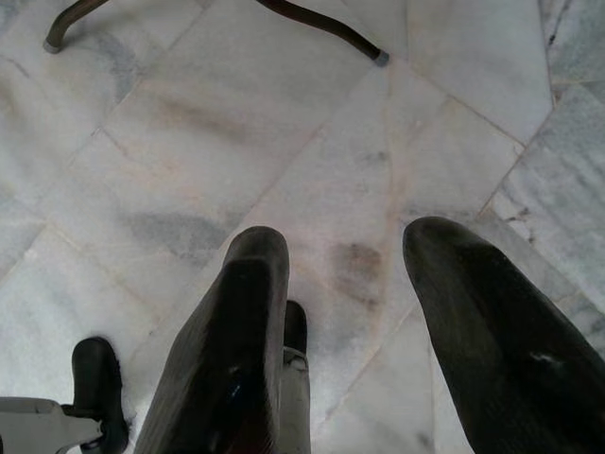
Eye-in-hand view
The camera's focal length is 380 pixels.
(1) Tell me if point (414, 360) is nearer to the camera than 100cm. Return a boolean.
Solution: true
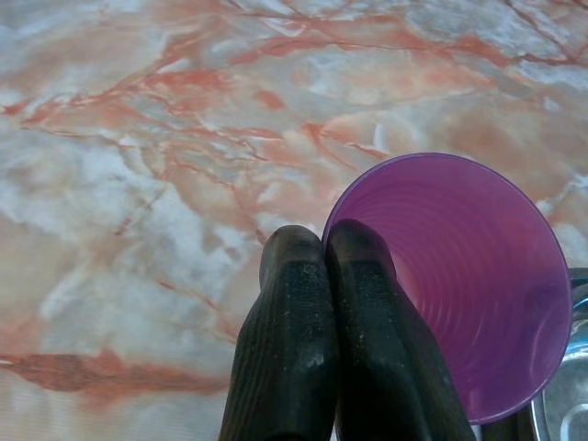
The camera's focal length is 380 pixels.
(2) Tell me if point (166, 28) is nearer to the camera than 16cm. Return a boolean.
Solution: false
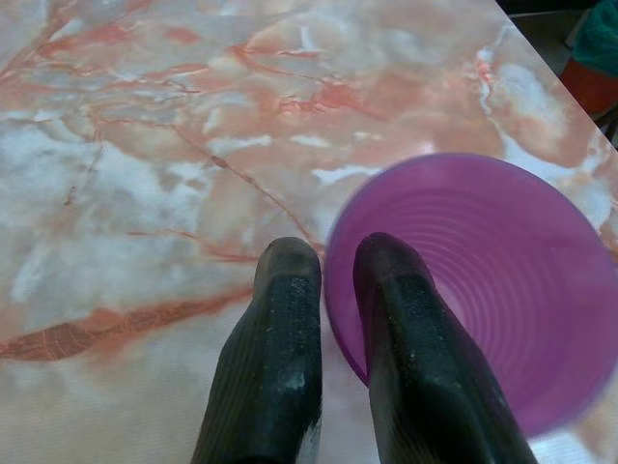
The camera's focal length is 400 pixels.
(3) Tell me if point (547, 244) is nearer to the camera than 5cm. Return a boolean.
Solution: false
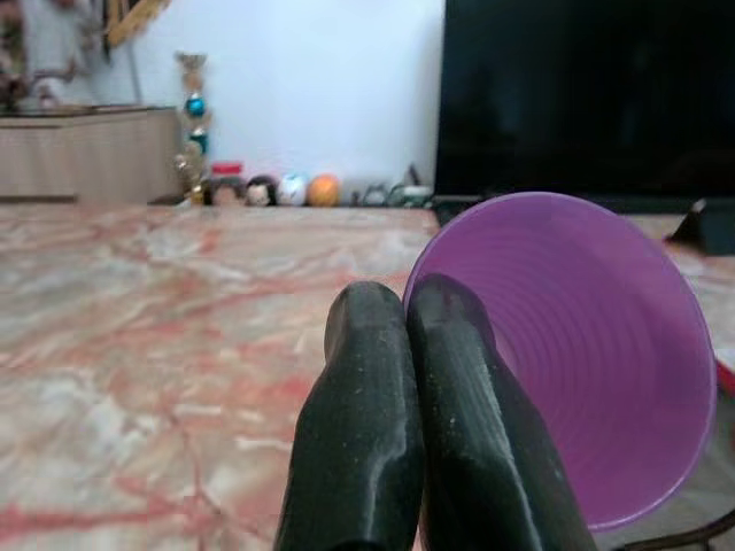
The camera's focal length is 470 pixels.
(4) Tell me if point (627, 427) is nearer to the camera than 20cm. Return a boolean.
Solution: true
